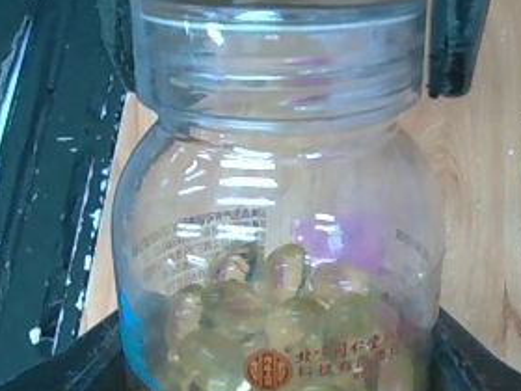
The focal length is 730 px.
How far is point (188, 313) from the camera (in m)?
0.094
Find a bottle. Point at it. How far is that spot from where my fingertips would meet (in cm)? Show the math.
Where the fingertips would meet: at (285, 319), depth ≈ 14.9 cm
Bottle: at (278, 218), depth ≈ 9.7 cm
Forward = object depth - fingertip depth = 9.7 - 14.9 = -5.2 cm
Right of the fingertips ≈ 0.1 cm
Down from the fingertips ≈ -2.0 cm
Total distance = sqrt(forward^2 + right^2 + down^2) = sqrt((-5.2)^2 + 0.1^2 + (-2.0)^2) = 5.6 cm
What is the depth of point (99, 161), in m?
0.376
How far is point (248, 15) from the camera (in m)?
0.088
